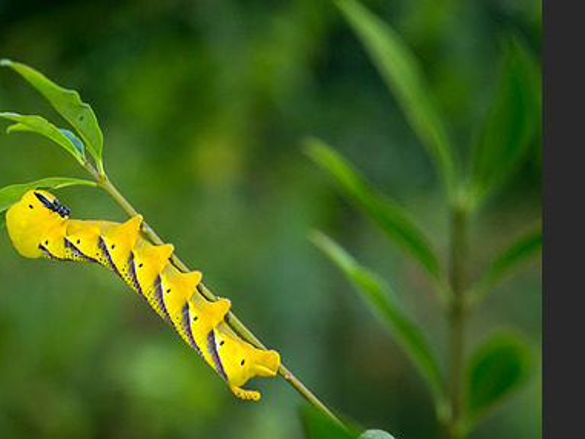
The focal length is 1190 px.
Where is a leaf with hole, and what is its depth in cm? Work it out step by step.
Pixel: (66, 108)
Opposite edges: (9, 60), (102, 168)
Size in pixels = √((102 − 9)² + (168 − 60)²) = 143 px
Physical size ≈ 4.4 cm
Distance = focal length × physical size / size in pixels = 1190 × 4.4 / 143 = 36.6 cm
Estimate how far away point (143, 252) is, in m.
0.472
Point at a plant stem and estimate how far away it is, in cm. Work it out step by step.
Pixel: (211, 295)
Opposite edges: (85, 166), (343, 427)
Size in pixels = √((343 − 85)² + (427 − 166)²) = 367 px
Physical size ≈ 11.3 cm
Distance = focal length × physical size / size in pixels = 1190 × 11.3 / 367 = 36.6 cm
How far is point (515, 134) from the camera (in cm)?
45.9
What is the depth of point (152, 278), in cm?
46.8
